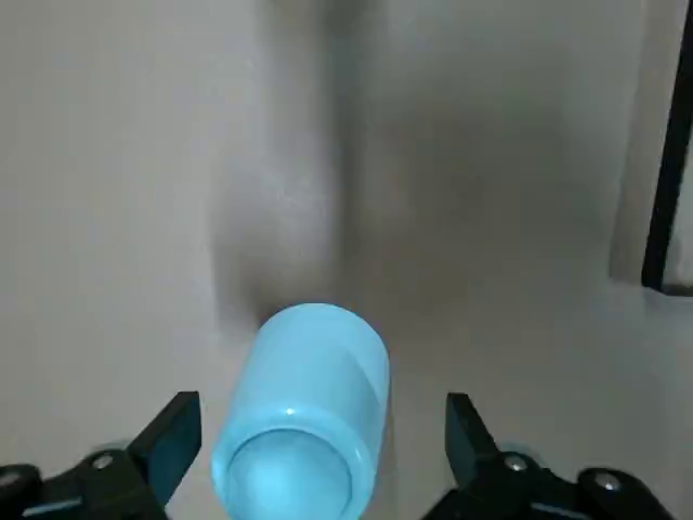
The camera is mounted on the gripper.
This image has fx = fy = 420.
How far is the blue cup at column 303, row 417 laterally from where the fingertips are? Reply in plain English.
That's 0.5 cm left.
